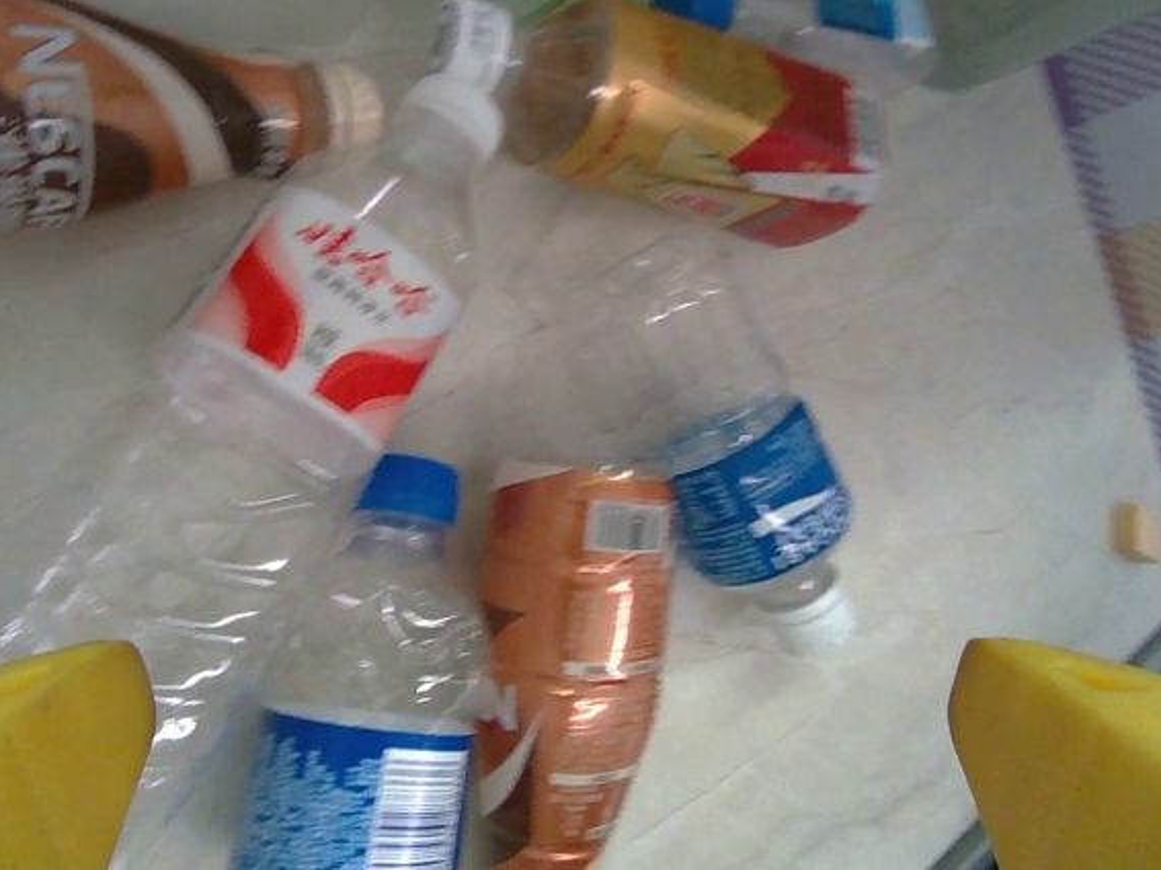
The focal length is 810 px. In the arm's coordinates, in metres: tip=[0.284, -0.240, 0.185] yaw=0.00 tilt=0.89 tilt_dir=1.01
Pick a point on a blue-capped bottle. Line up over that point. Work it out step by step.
Blue-capped bottle: pixel (372, 706)
Going straight down, the gripper lands at: (236, 636)
Gap right in the image ≈ 0.024 m
Gap up in the image ≈ -0.016 m
Image right, in the arm's axes = (cos(yaw), sin(yaw)) = (cos(0.00), sin(0.00)) = (1.000, 0.000)
Image up, in the arm's axes = (-sin(yaw), cos(yaw)) = (0.000, 1.000)
Move = gap right × image right + gap up × image up = 0.024 × (1.000, 0.000) + (-0.016) × (0.000, 1.000) = (0.024, -0.016) m
Target = tip + move = (0.284, -0.240) + (0.024, -0.016) = (0.308, -0.256) m
Distance to move = √(0.024² + (-0.016)²) = 0.029 m
Already lined up (within 0.02 m)? 0.029 ≥ 0.02, so no
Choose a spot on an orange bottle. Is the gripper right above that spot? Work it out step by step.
Orange bottle: pixel (573, 645)
Going straight down, the gripper lands at: (236, 636)
Gap right in the image ≈ 0.080 m
Gap up in the image ≈ -0.004 m
Image right, in the arm's axes = (cos(yaw), sin(yaw)) = (cos(0.00), sin(0.00)) = (1.000, 0.000)
Image up, in the arm's axes = (-sin(yaw), cos(yaw)) = (0.000, 1.000)
Move = gap right × image right + gap up × image up = 0.080 × (1.000, 0.000) + (-0.004) × (0.000, 1.000) = (0.080, -0.004) m
Target = tip + move = (0.284, -0.240) + (0.080, -0.004) = (0.364, -0.244) m
Distance to move = √(0.080² + (-0.004)²) = 0.080 m
Lined up (within 0.02 m)? 0.080 ≥ 0.02, so no
